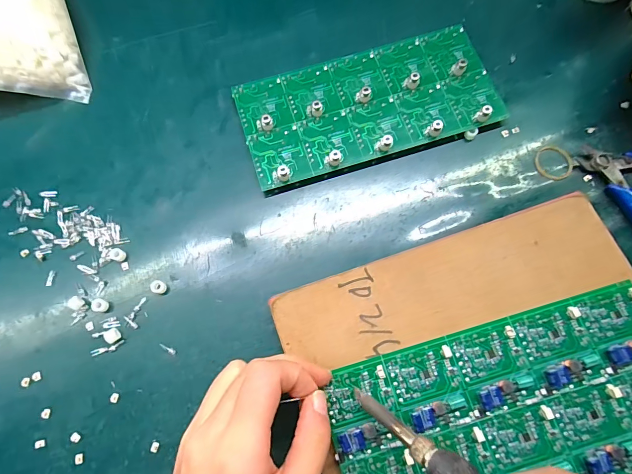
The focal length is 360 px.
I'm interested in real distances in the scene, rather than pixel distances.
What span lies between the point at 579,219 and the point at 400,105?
0.560 ft

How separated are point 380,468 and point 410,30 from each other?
385 mm

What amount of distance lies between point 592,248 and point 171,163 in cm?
34.8

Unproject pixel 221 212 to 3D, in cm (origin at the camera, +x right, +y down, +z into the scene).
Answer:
(-8.0, -2.1, 30.6)

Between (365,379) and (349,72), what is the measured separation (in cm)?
26.3

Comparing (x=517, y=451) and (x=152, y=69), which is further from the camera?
(x=152, y=69)

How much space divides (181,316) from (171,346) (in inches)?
0.90

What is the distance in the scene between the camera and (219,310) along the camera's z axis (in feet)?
0.923

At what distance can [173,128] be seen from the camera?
1.086 ft

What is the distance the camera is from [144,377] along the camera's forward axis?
0.268m

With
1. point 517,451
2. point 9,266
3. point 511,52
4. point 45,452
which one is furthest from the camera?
point 511,52

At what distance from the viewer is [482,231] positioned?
277 millimetres

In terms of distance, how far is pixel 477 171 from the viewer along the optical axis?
0.309 m

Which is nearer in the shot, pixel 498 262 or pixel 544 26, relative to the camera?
pixel 498 262

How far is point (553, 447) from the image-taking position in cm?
22.0

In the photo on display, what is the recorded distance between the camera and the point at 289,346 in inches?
10.00

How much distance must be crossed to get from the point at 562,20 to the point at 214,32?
0.363m

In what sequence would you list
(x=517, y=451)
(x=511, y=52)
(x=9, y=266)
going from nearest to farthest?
(x=517, y=451)
(x=9, y=266)
(x=511, y=52)

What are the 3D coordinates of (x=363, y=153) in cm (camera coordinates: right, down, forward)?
(4.1, -7.2, 31.0)

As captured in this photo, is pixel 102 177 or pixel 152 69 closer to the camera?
pixel 102 177

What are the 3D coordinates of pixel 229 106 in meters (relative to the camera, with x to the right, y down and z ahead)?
(-0.080, -0.121, 0.335)

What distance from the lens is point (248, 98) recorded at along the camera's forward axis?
32.5 cm

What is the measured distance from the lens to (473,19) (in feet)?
1.193
